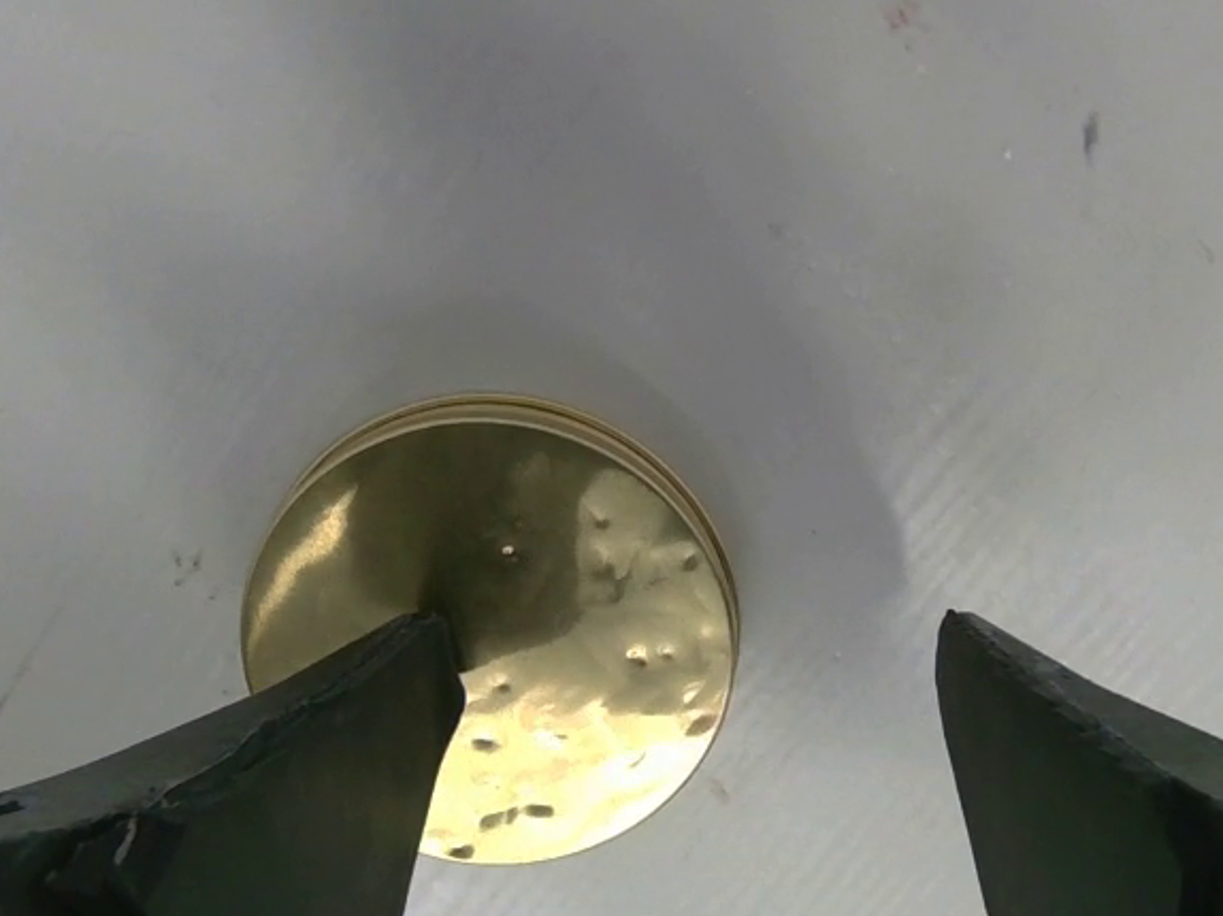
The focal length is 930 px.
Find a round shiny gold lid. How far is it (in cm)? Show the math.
Position in the image: (484, 512)
Opposite edges: (327, 454), (679, 785)
Size in the image = sqrt((679 - 327)^2 + (785 - 454)^2) = 483 px
Actual size: about 8.0 cm
Distance from the camera = focal length * actual size / size in the image = 930 * 8.0 / 483 = 15.4 cm
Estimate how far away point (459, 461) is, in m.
0.142
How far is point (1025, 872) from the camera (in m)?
0.108
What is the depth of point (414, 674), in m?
0.129
